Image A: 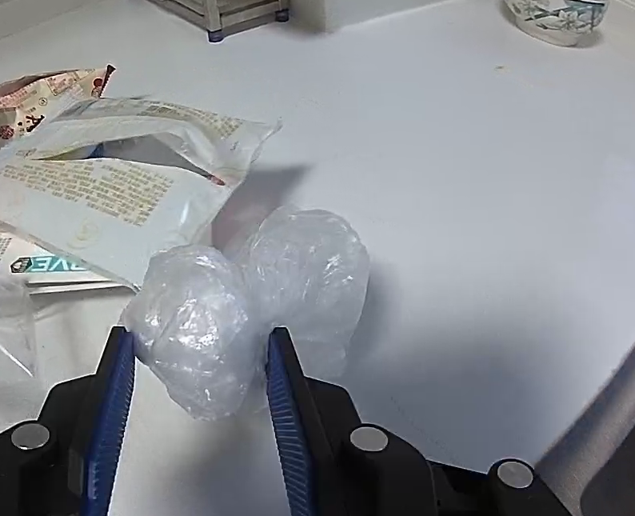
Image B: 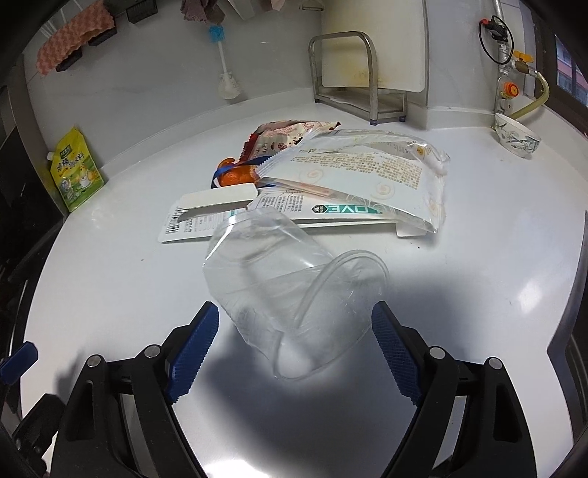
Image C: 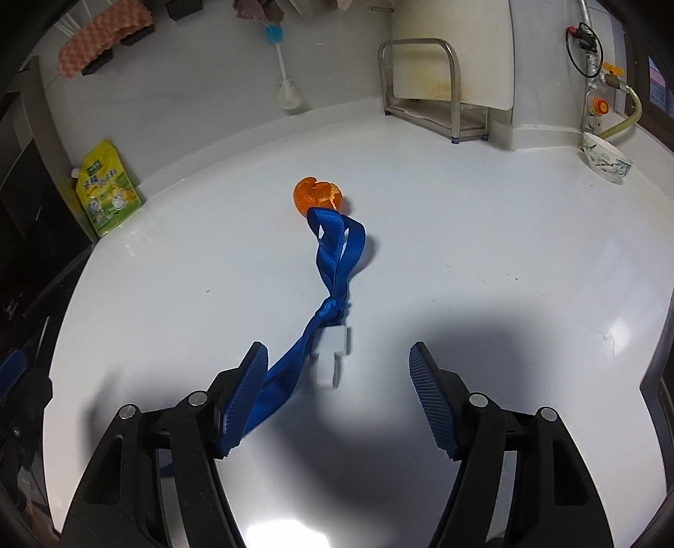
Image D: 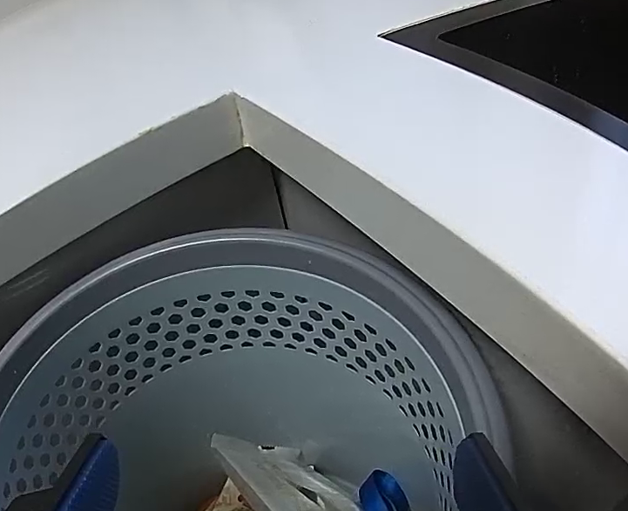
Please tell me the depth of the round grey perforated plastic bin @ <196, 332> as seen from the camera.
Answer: 0.32 m or so.
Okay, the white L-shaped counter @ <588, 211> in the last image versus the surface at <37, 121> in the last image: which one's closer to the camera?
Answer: The closer one is the white L-shaped counter @ <588, 211> in the last image.
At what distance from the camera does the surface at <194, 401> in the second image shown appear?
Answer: 0.10 m.
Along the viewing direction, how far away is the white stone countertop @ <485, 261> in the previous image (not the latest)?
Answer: Approximately 0.17 m.
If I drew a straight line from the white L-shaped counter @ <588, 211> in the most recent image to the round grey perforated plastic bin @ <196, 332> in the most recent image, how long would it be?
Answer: Best guess: 0.24 m.
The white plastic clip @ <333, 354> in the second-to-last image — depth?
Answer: Approximately 0.15 m.
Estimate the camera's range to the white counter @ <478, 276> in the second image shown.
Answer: The depth is 0.13 m.
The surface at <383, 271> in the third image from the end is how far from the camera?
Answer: It's about 0.14 m away.
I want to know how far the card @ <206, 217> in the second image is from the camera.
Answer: The card @ <206, 217> in the second image sits about 0.19 m away.
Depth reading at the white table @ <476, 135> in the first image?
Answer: I'd estimate 0.29 m.
